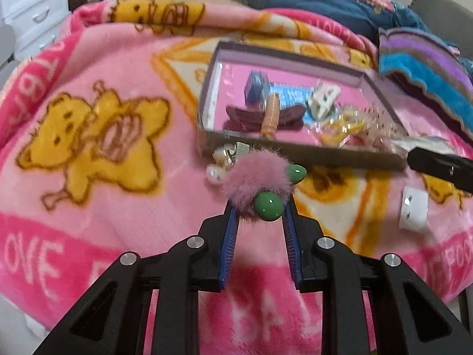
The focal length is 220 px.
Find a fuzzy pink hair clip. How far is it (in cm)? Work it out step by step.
Location: (260, 182)
Opposite edges: (240, 215), (278, 154)
Span in the image = √((278 − 240)² + (215 − 154)²) = 72 px
Actual span ≈ 3.8 cm
Depth = focal length × actual span / span in the image = 220 × 3.8 / 72 = 11.6 cm
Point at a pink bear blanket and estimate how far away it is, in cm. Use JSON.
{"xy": [89, 169], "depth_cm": 18.0}
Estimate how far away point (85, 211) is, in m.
0.159
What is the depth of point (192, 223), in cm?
18.0
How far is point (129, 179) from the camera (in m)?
0.181
